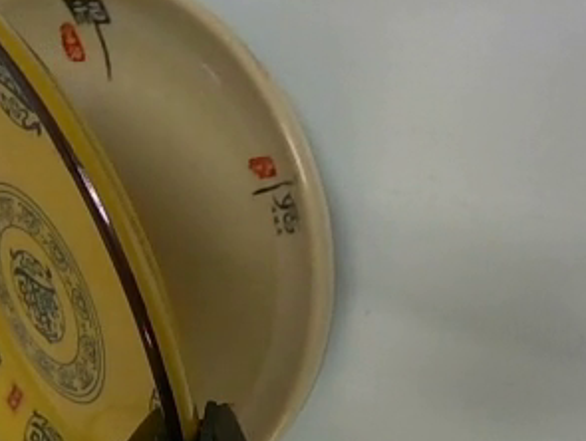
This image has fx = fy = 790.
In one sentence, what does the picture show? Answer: It shows a patterned yellow dish overlapping a cream dish with dark and red markings, against a pale surface.
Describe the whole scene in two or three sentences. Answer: A yellow dish with a dark rim and ornate printed patterns is in front of a cream dish marked with dark characters and red stamp-like marks. Both are cut off by the left side of the view, and a plain, pale surface fills the right side. Small dark shapes poke in at the bottom edge.
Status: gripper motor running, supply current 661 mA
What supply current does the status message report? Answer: 661 mA
Check whether the distance from the camera to the spot at 531,338 is below 76 mm. (Y/N) Answer: N.
Find the depth of the spot at 477,132. In mm, please. Answer: 191 mm.
If I'm looking through this camera, how far away is the spot at 94,285? In mm, please. Answer: 155 mm.
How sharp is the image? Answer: Somewhat soft and slightly blurry
